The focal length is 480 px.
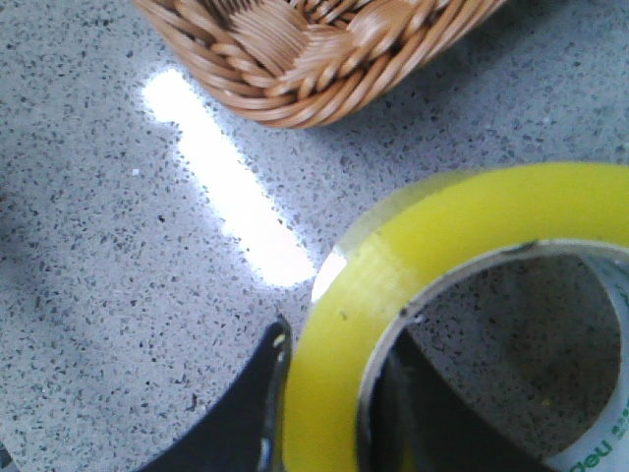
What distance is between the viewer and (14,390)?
0.214 m

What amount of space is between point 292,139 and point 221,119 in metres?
0.031

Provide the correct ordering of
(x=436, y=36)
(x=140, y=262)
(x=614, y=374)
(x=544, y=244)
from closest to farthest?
(x=544, y=244) → (x=436, y=36) → (x=614, y=374) → (x=140, y=262)

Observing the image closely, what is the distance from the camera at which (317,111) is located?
129 millimetres

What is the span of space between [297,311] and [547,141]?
118 mm

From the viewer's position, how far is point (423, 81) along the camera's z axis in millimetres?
190

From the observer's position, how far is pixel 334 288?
0.298 ft

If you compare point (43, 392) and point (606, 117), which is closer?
point (606, 117)

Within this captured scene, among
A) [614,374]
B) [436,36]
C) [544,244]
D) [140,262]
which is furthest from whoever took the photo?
[140,262]

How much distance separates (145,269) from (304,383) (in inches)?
5.33

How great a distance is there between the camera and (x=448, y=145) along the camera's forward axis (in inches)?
7.46

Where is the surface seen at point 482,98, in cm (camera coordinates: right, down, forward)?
(6.4, -4.9, 18.8)

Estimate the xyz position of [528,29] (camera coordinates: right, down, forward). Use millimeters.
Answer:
(81, -75, 186)

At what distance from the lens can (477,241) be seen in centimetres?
8.5

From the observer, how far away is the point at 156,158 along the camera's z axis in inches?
8.01

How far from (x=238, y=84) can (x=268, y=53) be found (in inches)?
0.71

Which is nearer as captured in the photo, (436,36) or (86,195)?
(436,36)

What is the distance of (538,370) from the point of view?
186mm

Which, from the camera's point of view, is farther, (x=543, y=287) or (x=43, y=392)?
(x=43, y=392)

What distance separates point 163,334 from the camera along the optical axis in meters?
0.205

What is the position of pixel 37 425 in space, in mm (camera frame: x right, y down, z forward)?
(-123, 88, 213)

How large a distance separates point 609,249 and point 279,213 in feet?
0.431

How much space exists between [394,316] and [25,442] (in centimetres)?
20.7
